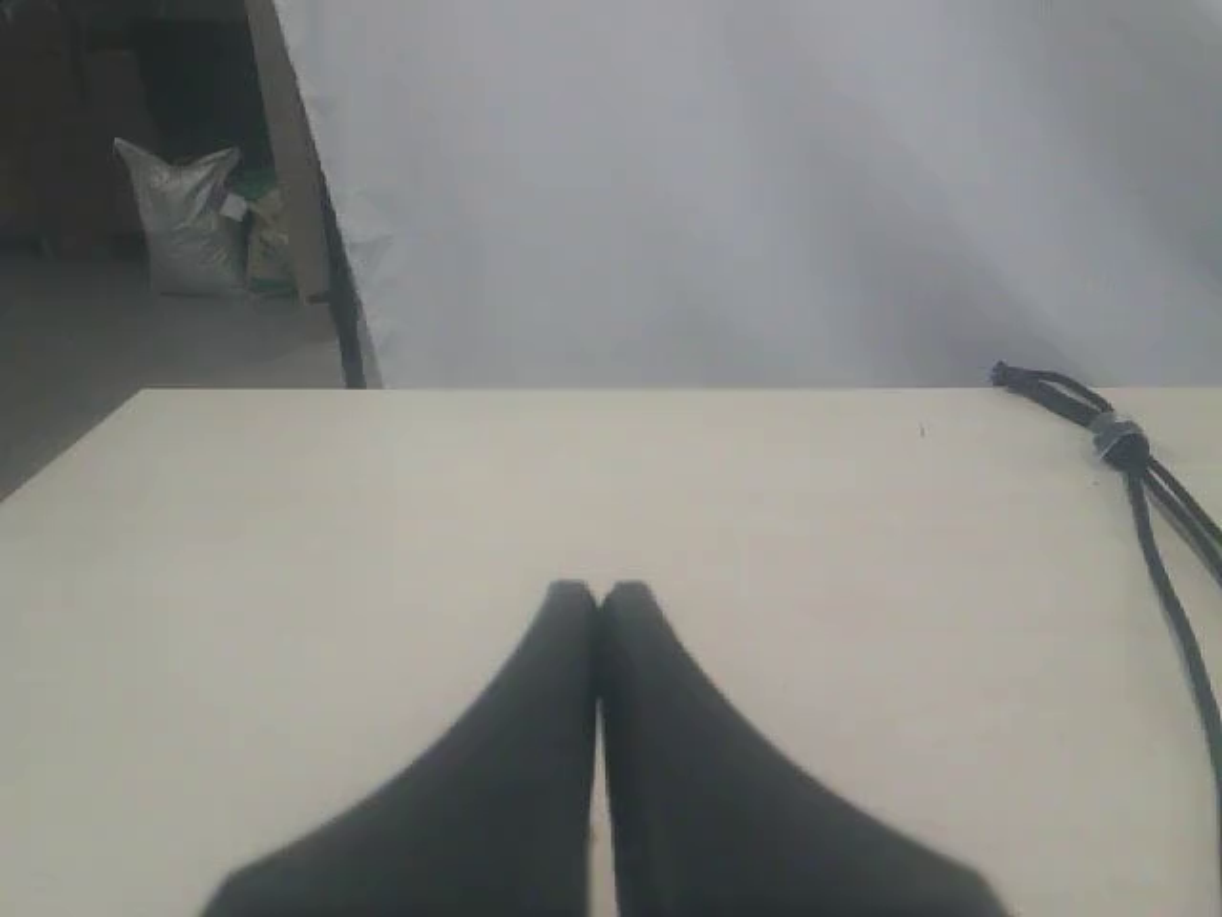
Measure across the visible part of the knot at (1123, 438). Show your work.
Actual size ≈ 3.0 cm
Edges: (1103, 459), (1136, 426)
Size in the image = sqrt((1136 - 1103)^2 + (459 - 426)^2) = 47 px
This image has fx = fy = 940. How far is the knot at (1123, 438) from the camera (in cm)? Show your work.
Distance from the camera = focal length * actual size / size in the image = 940 * 3.0 / 47 = 60.0 cm
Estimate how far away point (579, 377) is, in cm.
108.0
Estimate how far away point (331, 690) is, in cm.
42.7
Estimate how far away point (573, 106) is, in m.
0.95
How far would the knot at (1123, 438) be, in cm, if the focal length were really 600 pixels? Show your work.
Distance from the camera = focal length * actual size / size in the image = 600 * 3.0 / 47 = 38.3 cm
